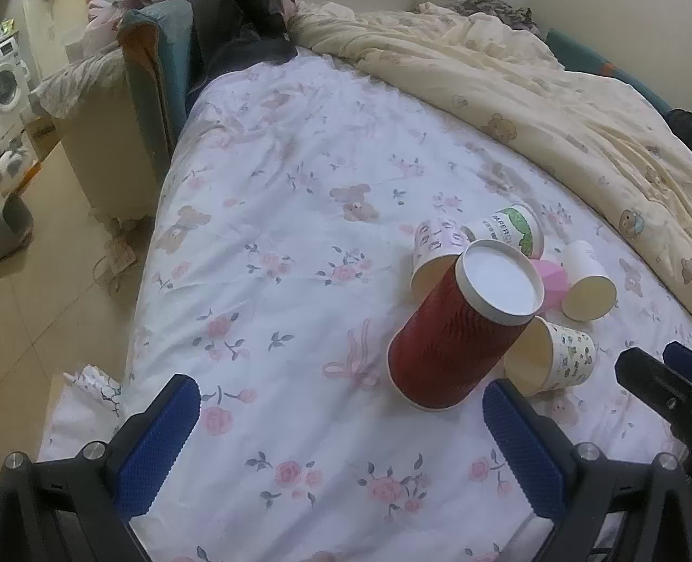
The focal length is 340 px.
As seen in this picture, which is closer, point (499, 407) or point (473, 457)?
point (499, 407)

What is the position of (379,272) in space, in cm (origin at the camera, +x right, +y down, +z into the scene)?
(3.3, -0.9, 33.2)

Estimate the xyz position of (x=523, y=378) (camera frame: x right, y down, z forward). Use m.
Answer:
(0.156, 0.085, 0.256)

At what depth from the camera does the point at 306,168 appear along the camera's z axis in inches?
16.29

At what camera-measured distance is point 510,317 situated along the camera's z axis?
0.554 ft

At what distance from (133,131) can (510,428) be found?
842 mm

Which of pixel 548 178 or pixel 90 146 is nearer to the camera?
pixel 548 178

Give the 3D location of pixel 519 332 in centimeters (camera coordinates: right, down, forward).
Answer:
(10.6, 3.1, 18.3)

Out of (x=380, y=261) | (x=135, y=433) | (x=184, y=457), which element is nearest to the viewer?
(x=135, y=433)

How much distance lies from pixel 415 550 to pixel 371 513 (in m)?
0.044

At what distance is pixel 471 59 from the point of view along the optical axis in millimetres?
657

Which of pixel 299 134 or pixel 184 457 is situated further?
pixel 299 134

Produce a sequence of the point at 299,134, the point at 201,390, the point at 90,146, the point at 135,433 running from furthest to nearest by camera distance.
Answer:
the point at 90,146 > the point at 299,134 > the point at 201,390 > the point at 135,433

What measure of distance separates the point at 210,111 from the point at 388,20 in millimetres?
934

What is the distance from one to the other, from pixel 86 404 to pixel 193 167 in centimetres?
48.2

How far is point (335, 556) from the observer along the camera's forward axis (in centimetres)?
16.4

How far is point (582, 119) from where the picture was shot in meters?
0.589

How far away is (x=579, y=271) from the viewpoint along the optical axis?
1.007 feet

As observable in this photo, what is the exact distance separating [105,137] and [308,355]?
74.9cm

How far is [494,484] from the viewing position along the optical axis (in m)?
0.213

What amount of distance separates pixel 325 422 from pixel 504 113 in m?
0.569

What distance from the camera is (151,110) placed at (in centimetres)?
41.0

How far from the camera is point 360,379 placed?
0.859 ft
